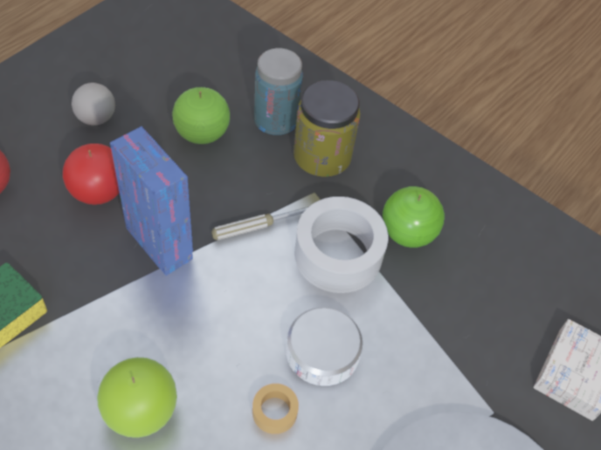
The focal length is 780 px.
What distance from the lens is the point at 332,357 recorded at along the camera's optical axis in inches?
33.89

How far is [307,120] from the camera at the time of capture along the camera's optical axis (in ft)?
3.207

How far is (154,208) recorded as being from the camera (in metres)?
0.838

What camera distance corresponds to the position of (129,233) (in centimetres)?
97.6

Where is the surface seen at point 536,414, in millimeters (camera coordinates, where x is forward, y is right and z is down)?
(879, 265, 213)

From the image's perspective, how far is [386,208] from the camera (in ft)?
3.170

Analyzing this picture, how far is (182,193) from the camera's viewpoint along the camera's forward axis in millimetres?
840

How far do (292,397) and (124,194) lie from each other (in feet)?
0.986

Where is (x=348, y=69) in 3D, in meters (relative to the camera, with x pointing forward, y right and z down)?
(2.396, 0.146, -0.480)

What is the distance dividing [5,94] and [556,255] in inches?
30.70

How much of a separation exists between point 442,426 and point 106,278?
0.425 meters

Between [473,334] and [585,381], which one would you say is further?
[473,334]

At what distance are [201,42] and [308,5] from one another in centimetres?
145.2

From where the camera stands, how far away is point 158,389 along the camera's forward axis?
791mm

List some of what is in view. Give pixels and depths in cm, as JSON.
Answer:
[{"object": "ball", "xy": [93, 104], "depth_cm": 102.8}, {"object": "can", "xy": [323, 346], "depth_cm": 86.8}, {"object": "jar", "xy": [278, 91], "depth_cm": 100.8}]

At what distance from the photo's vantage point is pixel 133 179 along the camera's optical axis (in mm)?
844

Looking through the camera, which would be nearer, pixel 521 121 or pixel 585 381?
pixel 585 381
